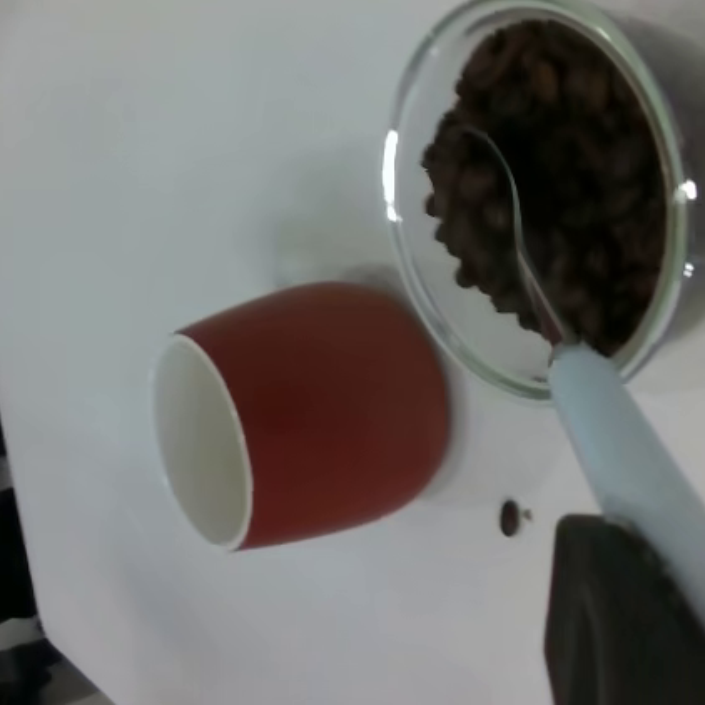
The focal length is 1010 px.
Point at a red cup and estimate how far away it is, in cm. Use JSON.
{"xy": [301, 400], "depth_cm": 33.8}
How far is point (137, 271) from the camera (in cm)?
59.6
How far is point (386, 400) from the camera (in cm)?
35.3
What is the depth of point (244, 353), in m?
0.340
